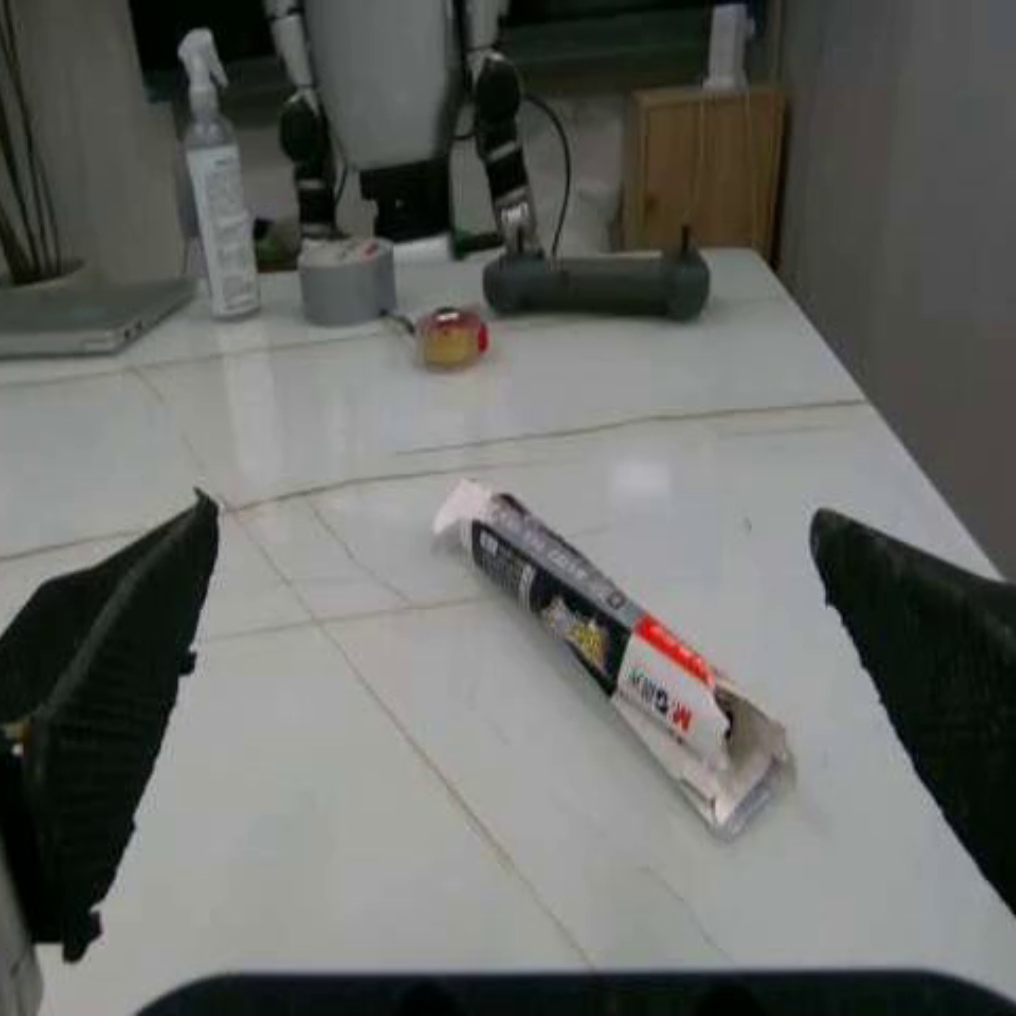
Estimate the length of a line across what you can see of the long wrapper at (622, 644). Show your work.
Real span ~ 19.4 cm
Edge pixels: (469, 480), (767, 799)
Span in the image = sqrt((767 - 469)**2 + (799 - 480)**2) = 437 px
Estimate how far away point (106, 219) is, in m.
2.644
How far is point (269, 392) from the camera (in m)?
0.595
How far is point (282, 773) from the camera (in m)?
0.282
